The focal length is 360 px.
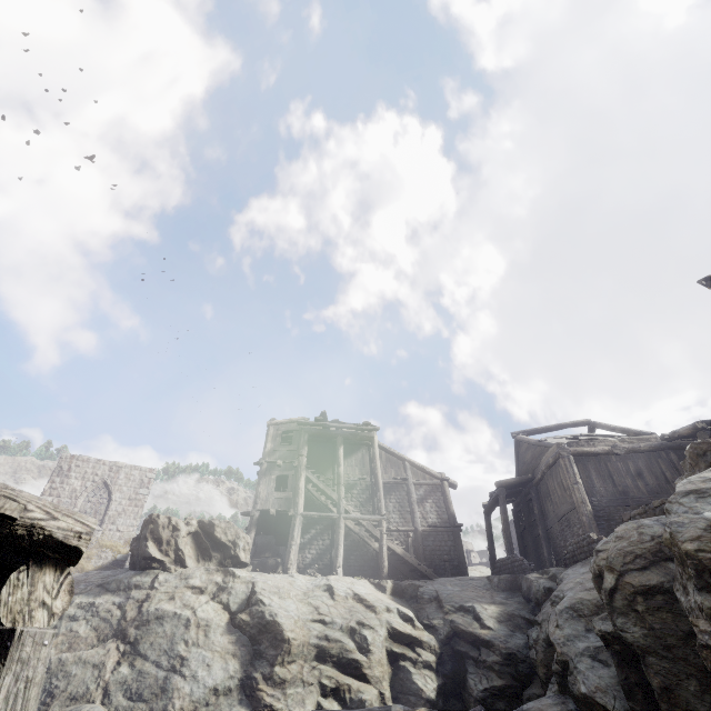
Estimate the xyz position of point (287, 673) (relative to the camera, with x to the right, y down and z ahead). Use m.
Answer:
(-1.99, 9.26, 10.34)

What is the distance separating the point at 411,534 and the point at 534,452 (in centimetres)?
888

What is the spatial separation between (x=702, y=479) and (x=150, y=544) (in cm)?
1623

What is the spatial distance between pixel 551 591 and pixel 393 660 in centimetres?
618

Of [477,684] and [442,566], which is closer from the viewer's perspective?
[477,684]

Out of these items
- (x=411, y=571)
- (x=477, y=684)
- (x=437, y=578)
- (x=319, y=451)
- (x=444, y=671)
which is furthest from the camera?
(x=319, y=451)

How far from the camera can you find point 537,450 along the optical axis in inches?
828

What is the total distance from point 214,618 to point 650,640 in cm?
1164

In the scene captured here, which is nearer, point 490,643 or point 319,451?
point 490,643

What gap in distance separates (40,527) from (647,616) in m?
9.08

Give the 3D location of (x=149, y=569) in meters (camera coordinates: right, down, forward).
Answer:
(-7.66, 7.95, 13.22)

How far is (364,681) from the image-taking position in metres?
11.4

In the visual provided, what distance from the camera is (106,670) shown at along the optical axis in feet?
33.8

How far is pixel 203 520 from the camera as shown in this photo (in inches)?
579

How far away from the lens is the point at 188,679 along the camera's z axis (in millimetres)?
10008

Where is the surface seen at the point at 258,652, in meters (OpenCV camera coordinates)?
(-2.95, 9.03, 10.80)

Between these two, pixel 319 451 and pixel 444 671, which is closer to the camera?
pixel 444 671

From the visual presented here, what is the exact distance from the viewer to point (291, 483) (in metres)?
20.3

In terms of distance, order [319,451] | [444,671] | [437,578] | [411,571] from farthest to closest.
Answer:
[319,451]
[411,571]
[437,578]
[444,671]

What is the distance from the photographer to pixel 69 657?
413 inches

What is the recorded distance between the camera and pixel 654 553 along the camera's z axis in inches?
263

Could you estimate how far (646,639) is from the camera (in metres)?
6.18

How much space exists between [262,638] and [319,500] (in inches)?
427
